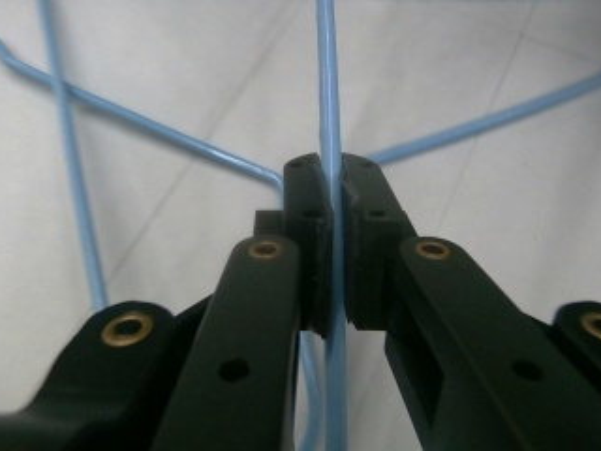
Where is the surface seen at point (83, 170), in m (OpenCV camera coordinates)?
(-0.081, -0.021, 0.151)

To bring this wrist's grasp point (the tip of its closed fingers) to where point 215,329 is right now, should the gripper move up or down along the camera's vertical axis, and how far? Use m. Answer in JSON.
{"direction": "down", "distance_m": 0.020}

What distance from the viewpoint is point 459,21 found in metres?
0.173

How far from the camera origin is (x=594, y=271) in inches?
5.34

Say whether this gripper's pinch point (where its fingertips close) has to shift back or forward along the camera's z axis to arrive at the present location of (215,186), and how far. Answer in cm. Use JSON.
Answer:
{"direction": "forward", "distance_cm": 4.0}

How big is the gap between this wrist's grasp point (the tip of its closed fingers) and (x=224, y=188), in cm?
5.2

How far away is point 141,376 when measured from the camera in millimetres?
54

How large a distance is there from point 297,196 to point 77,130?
10.9cm

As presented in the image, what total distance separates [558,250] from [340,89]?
0.098 m

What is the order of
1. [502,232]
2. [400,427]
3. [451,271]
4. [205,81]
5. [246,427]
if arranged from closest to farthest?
[246,427]
[451,271]
[400,427]
[502,232]
[205,81]

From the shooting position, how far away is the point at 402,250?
79 mm

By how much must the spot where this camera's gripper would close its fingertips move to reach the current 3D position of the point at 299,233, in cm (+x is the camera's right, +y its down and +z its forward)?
(-0.4, 0.6, -2.0)

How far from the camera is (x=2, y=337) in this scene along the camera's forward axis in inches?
5.13

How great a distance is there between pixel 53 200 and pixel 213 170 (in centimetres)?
5.9

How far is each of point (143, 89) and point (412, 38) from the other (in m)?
0.113

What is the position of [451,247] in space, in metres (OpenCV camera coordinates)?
(0.030, 0.004, 0.081)

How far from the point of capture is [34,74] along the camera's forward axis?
0.165 metres

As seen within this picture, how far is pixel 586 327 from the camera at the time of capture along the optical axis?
0.062 m

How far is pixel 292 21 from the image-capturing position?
0.175 m

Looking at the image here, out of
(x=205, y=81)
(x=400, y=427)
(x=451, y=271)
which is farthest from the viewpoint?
(x=205, y=81)

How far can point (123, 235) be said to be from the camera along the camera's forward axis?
0.142m

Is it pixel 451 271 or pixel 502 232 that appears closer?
pixel 451 271

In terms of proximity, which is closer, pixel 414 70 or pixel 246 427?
pixel 246 427

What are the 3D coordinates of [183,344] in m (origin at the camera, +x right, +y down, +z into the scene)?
(-0.019, 0.020, 0.066)

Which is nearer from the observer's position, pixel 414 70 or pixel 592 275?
pixel 592 275

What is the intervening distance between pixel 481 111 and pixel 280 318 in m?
0.134

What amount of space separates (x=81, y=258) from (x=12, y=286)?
0.079 ft
